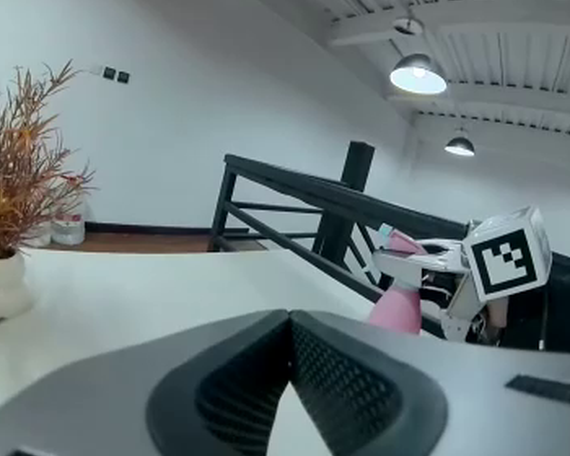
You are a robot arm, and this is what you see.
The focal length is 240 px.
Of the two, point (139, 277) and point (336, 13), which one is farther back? point (336, 13)
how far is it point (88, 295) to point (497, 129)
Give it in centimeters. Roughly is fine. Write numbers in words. five hundred forty-six centimetres
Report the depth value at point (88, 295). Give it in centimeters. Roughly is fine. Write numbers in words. thirty-two centimetres
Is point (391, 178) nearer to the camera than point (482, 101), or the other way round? point (482, 101)
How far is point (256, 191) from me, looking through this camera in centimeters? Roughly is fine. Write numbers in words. two hundred sixty-eight centimetres
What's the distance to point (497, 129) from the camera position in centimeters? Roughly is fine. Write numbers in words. three hundred thirty-six centimetres
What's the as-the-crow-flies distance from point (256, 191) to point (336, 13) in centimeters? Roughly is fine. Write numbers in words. two hundred forty-five centimetres
